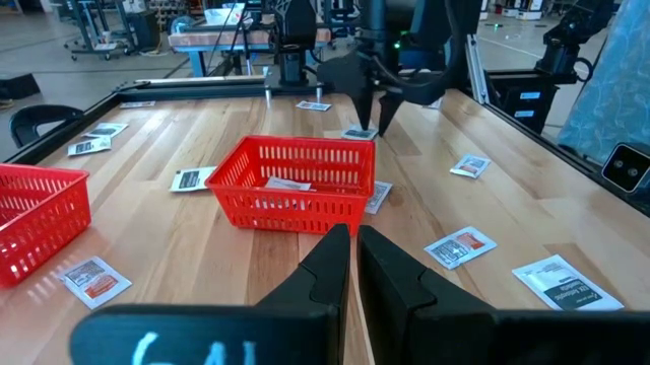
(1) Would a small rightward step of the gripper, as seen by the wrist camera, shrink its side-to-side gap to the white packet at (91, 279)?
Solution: no
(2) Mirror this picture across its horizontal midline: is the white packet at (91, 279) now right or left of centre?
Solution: left
